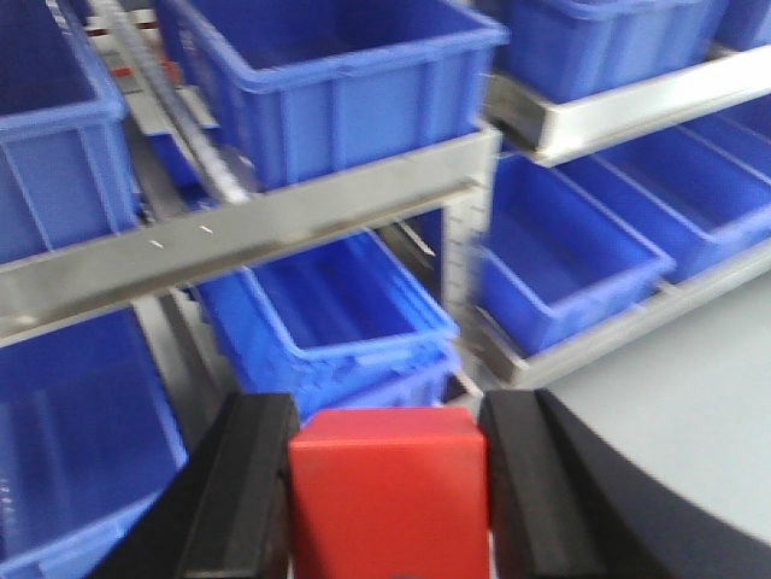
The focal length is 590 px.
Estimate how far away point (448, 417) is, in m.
0.110
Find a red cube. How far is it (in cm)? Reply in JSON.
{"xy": [389, 481], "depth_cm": 10.0}
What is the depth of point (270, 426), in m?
0.103
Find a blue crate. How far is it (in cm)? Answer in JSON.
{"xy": [68, 192], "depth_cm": 65.2}
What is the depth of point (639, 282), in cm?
128.3
